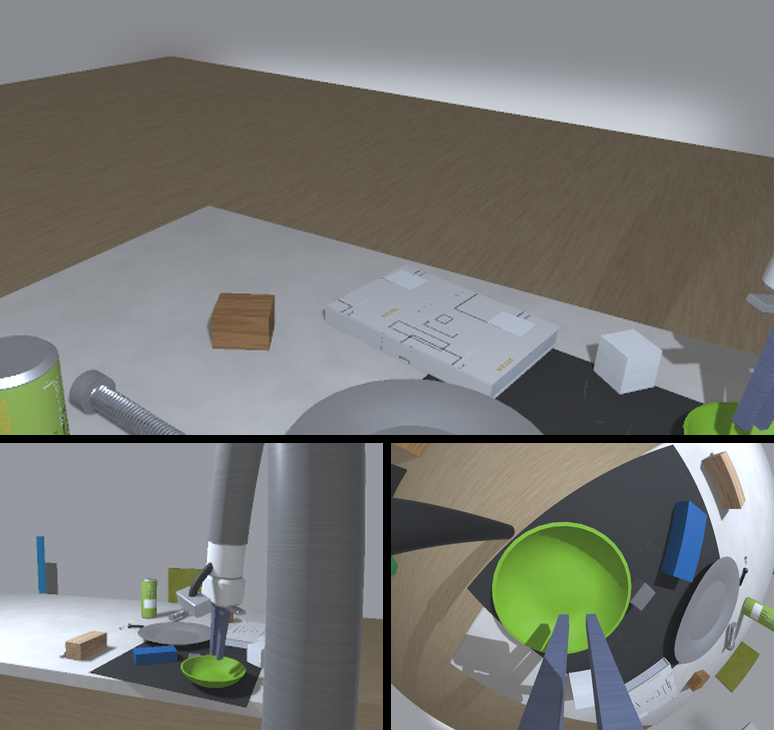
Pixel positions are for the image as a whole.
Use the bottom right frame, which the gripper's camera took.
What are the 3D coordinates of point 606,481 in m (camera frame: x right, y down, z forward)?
(0.023, -0.099, 0.120)

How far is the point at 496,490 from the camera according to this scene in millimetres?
700

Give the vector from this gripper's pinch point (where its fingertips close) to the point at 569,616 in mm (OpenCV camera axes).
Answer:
(-9, 5, 38)

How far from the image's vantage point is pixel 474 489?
658 millimetres

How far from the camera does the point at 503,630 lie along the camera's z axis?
0.477 ft

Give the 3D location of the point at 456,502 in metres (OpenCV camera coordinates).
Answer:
(-0.819, -0.544, 0.646)

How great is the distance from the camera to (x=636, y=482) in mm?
124

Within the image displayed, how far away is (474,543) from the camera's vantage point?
769 mm

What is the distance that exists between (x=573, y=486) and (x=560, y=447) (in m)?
0.31

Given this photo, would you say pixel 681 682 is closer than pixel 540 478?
Yes

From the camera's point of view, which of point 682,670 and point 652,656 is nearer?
point 652,656

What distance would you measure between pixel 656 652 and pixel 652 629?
0.180 feet

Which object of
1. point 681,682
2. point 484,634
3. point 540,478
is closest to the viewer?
point 484,634

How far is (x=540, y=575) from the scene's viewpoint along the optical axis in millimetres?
132

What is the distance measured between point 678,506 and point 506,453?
1.07m

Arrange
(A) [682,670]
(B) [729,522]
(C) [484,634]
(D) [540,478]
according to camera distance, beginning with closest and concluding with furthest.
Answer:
(C) [484,634], (B) [729,522], (A) [682,670], (D) [540,478]

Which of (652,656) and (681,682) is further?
(681,682)

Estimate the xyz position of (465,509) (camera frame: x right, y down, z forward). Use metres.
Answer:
(-0.732, -0.488, 0.683)

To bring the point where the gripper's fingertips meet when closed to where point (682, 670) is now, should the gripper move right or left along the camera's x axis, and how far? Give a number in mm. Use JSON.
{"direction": "right", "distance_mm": 228}

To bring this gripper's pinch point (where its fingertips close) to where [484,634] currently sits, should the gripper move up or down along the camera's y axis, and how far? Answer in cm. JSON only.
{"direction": "down", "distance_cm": 2.9}

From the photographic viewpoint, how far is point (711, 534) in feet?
0.54

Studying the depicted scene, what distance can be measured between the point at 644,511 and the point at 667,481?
0.182 feet

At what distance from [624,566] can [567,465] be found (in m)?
0.96

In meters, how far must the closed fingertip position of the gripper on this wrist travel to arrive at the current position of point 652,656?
0.17

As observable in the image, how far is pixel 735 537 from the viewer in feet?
0.60

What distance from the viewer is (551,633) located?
0.469ft

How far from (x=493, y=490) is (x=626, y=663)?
3.433 ft
